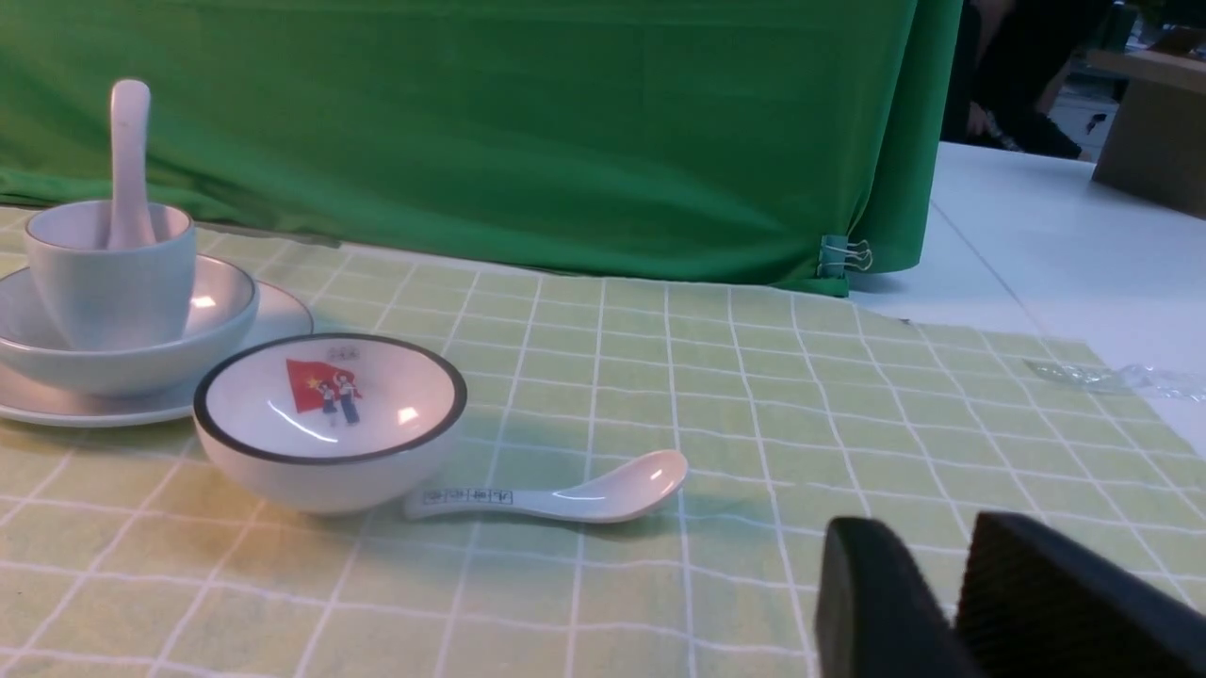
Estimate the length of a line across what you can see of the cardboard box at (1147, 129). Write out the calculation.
True size ≈ 17.2 cm
Edge pixels: (1147, 50), (1147, 199)
Size in pixels = 199 - 50 = 149 px
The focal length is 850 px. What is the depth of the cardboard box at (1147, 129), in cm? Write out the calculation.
Distance = focal length * true size / size in pixels = 850 * 17.2 / 149 = 98.1 cm
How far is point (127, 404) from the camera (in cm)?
40.9
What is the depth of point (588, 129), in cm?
64.4
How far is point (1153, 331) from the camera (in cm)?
65.3
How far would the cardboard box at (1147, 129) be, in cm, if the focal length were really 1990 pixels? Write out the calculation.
Distance = focal length * true size / size in pixels = 1990 * 17.2 / 149 = 229.7 cm
